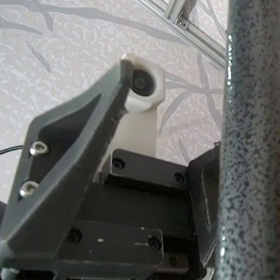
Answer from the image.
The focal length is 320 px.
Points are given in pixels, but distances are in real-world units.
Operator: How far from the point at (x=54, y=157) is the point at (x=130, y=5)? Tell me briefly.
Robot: Somewhere around 74.3cm.
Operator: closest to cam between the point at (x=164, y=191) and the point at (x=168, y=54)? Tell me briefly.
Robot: The point at (x=164, y=191) is closest.
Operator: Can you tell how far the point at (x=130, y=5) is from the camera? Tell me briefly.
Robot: Somewhere near 84.1cm.
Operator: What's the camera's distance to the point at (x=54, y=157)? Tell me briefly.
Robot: It's roughly 17.0cm from the lens.
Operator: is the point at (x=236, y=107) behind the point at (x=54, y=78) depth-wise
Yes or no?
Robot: no
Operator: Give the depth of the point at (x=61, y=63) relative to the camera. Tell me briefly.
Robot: Approximately 80.0cm.
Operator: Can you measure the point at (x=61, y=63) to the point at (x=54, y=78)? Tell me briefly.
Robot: That's roughly 3.6cm.
